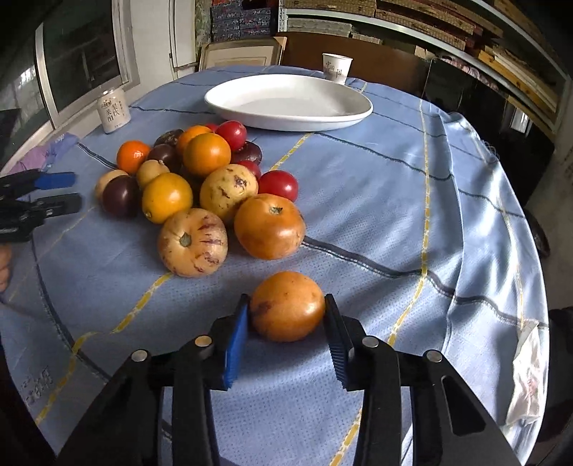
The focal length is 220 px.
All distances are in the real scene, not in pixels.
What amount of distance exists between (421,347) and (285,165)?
20.0 centimetres

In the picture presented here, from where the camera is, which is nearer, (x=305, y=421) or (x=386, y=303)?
(x=305, y=421)

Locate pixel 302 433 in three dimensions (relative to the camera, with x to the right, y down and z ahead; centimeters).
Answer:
(0.7, 9.9, 8.4)

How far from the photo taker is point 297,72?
0.50 meters

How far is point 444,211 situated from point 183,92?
572mm

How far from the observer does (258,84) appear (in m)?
0.34

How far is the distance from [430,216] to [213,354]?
0.21 metres

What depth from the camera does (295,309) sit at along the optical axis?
10.2 cm

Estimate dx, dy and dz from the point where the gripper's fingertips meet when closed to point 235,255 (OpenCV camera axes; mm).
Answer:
(-37, -29, 20)

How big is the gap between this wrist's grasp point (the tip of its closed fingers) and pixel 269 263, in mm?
33

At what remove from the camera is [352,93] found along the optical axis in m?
0.31

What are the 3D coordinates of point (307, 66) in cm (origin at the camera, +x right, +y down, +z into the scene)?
(11.7, -108.4, 101.8)

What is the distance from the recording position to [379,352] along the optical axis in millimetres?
68

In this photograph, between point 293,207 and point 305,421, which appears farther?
point 293,207

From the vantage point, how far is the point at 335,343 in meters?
0.09

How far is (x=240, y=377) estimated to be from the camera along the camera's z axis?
3.87 inches

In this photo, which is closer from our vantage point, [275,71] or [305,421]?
[305,421]

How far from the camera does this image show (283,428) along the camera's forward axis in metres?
0.09

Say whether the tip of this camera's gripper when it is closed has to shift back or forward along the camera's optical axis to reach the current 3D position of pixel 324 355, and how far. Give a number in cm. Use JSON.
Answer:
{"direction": "back", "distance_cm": 2.2}

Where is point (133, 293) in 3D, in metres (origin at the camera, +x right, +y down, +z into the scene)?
(-0.106, 0.033, 0.121)

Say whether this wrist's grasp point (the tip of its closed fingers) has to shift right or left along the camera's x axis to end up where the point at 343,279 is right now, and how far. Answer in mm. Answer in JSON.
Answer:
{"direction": "right", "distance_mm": 36}

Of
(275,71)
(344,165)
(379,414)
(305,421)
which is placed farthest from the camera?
(275,71)

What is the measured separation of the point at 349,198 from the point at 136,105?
1.803ft

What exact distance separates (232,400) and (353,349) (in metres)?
0.07

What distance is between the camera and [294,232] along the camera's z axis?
0.432ft

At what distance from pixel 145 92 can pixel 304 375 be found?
1676 mm

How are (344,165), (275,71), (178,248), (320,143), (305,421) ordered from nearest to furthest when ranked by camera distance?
(305,421) → (178,248) → (344,165) → (320,143) → (275,71)
